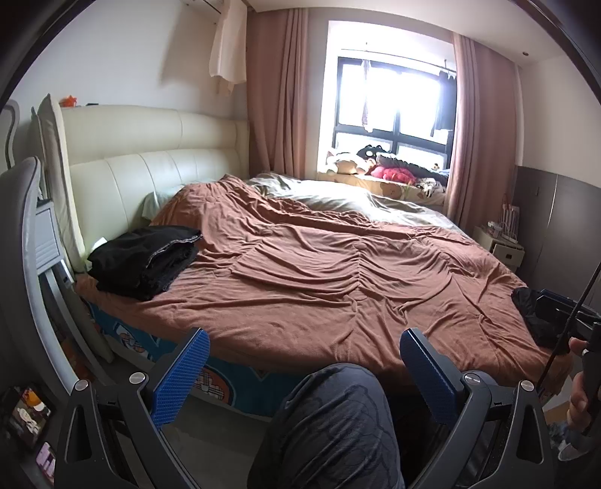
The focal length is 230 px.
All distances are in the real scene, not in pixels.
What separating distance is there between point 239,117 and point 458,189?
6.696 feet

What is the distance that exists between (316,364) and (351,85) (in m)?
2.824

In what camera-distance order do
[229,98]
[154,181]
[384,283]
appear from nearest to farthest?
[384,283], [154,181], [229,98]

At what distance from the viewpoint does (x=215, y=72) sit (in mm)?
1038

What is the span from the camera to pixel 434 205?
69.21 inches

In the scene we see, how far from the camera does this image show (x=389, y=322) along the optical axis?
0.503 metres

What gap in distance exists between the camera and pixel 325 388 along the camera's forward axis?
319 millimetres

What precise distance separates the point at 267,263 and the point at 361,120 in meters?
1.831

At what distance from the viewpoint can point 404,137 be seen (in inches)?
86.08

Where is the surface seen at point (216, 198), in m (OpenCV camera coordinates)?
(-0.396, -0.300, 1.021)

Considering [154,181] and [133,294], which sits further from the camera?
[154,181]

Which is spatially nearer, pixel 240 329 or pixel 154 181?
pixel 240 329

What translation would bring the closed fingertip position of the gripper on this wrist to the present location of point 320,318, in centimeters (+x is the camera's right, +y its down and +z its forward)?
(4.6, 9.2, 37.3)

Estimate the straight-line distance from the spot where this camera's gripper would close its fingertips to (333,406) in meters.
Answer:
0.235

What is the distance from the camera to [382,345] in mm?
428

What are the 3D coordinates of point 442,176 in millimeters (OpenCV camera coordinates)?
(1323, -786, 1750)

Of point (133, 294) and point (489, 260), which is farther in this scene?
point (489, 260)

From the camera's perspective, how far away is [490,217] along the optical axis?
154.4cm

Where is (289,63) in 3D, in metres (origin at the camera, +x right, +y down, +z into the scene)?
(-0.090, -1.678, 1.431)

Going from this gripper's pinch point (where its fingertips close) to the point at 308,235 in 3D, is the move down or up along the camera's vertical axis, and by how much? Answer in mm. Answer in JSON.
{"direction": "up", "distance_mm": 144}

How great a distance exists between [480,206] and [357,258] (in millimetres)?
1624

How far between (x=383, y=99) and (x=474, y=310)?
2.510m

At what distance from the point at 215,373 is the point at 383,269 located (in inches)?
24.51

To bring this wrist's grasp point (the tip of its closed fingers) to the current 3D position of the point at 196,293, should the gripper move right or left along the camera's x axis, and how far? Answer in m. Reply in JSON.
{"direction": "left", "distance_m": 0.268}

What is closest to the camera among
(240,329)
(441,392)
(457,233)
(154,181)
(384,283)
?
(441,392)

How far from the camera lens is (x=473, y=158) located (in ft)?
4.560

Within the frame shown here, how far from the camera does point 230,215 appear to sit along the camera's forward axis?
99.6cm
